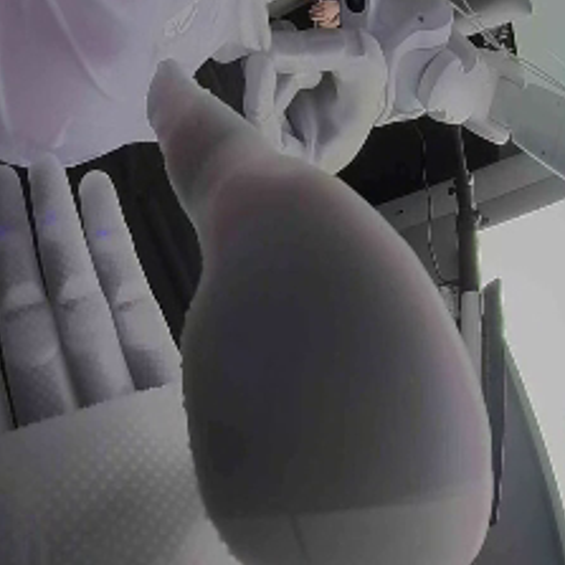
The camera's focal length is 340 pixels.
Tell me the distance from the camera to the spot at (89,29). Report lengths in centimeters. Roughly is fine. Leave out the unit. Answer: 9
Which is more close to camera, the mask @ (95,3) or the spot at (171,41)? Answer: mask @ (95,3)
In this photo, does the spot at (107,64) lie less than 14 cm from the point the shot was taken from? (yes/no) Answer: yes
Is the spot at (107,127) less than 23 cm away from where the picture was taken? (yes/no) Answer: yes
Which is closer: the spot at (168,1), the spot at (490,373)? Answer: spot at (168,1)
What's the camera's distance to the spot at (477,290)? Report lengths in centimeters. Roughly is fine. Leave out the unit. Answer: 60
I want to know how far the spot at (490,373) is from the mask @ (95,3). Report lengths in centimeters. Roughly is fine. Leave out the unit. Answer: 65
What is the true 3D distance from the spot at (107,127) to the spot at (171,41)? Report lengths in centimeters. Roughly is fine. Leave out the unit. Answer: 4
